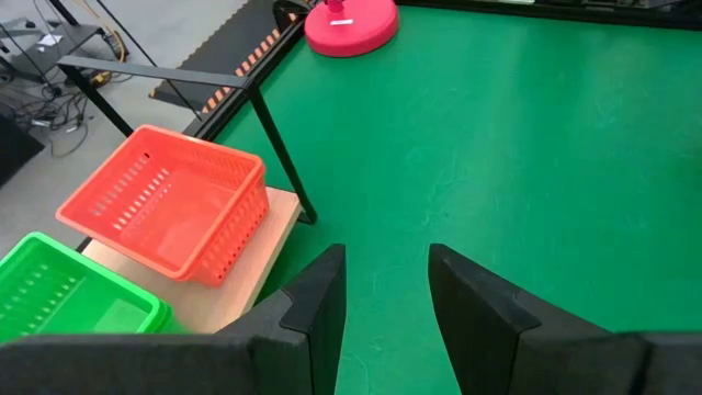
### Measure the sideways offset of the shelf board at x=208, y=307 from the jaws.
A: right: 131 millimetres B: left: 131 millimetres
B

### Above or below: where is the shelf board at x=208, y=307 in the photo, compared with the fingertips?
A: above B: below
B

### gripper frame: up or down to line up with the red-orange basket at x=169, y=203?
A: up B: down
B

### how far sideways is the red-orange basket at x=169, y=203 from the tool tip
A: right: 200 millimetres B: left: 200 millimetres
B

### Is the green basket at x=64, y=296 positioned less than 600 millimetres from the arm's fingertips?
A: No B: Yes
B

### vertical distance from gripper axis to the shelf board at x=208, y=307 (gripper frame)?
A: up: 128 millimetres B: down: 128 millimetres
B

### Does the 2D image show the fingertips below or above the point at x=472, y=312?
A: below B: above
B

